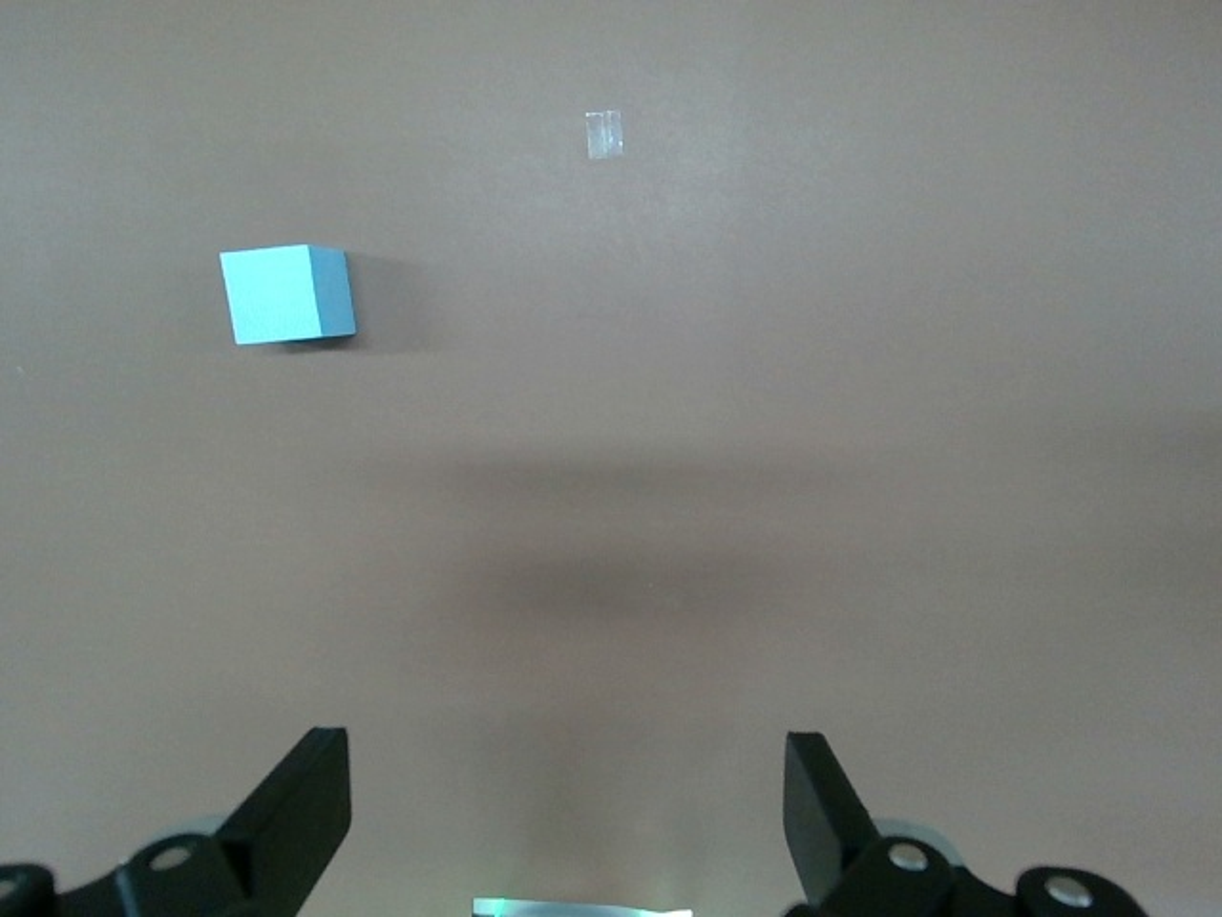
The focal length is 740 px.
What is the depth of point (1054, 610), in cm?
58.3
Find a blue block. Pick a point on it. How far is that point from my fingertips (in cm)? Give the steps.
Where the fingertips would meet: pixel (570, 746), depth ~ 16.4 cm
Blue block: pixel (291, 295), depth ~ 48.4 cm
Ahead = object depth - fingertip depth = 48.4 - 16.4 = 32.0 cm
Right of the fingertips ~ -20.4 cm
Down from the fingertips ~ -17.5 cm
Distance = sqrt(ahead**2 + right**2 + down**2) = sqrt(32.0**2 + (-20.4)**2 + (-17.5)**2) = 41.8 cm
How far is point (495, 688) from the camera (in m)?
0.61
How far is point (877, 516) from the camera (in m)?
0.57
